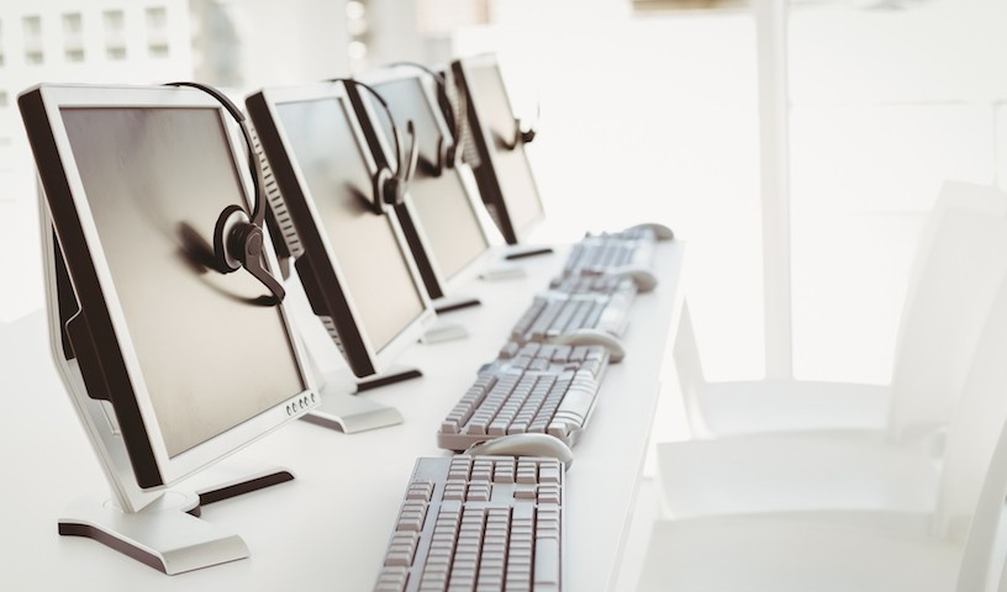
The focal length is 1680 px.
From end to end, how long is the computer monitor near [156, 307]? Roughly is fine. Reply in plain English.
Maybe 0.4 m.
How much length does the computer mouse near [525, 447] have? Roughly is fine. Reply in plain English.
0.1 m, roughly.
Depth check: which is nearer the camera, the computer keyboard near [528, 395] or the computer monitor near [156, 307]? Reply in plain English.
The computer monitor sits closer.
In this picture, how far from the camera is the monitor stand near [174, 519]? Roughly is fine. Reply in plain English.
It's roughly 1.5 m from the lens.
How far is the black headset near [235, 217] from where the picture was taken? Roughly is fine. Reply in plain English.
The depth is 1.5 m.
Longest visible extent of the black headset near [235, 217]? Roughly is fine. Reply in plain English.
Around 0.2 m, longest side.
